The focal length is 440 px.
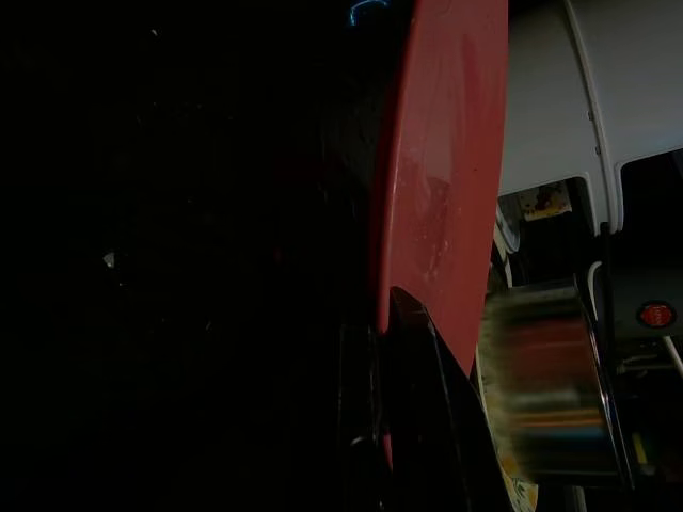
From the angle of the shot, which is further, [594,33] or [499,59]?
[594,33]

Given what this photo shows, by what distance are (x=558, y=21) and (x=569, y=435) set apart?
1.016ft

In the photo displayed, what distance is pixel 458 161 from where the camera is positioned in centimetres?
19.0

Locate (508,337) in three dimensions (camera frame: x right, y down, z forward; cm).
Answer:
(11.7, 6.4, 31.2)

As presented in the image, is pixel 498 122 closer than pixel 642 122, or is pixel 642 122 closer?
pixel 498 122

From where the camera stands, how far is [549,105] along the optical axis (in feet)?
1.112

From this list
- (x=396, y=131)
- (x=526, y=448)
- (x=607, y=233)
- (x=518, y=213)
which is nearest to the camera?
(x=396, y=131)

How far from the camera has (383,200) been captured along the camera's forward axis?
0.277ft

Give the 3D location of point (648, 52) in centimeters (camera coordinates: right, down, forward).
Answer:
(21.4, -13.9, 30.9)

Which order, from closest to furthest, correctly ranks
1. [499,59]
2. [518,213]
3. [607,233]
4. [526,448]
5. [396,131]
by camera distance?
[396,131], [499,59], [526,448], [607,233], [518,213]

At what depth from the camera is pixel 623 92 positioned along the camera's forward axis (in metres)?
0.319

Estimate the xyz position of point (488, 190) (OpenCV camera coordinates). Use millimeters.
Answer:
(79, -33, 243)

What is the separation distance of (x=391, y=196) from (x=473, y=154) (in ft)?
0.461

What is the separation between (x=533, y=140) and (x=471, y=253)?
0.174 metres

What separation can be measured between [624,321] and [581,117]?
0.359 m

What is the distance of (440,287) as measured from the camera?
19.0 centimetres

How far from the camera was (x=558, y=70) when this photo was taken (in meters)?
0.334

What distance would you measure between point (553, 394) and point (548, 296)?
77mm

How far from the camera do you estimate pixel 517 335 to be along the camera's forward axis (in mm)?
310

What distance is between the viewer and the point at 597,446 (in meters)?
0.280

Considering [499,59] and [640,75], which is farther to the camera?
[640,75]

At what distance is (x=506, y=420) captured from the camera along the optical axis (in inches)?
11.66

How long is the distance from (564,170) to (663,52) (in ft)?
0.323
